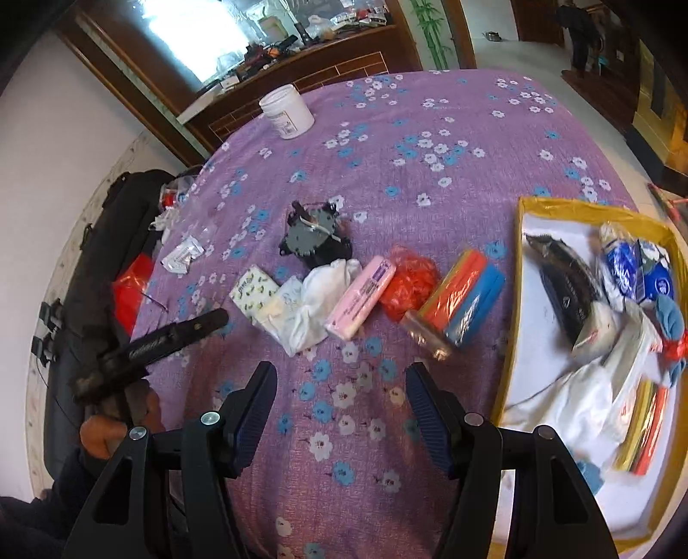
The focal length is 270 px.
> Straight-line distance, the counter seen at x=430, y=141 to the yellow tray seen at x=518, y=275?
273 mm
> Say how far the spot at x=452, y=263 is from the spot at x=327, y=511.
272 mm
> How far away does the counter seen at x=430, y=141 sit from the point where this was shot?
338 mm
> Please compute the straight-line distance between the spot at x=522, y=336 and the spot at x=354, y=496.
207 mm
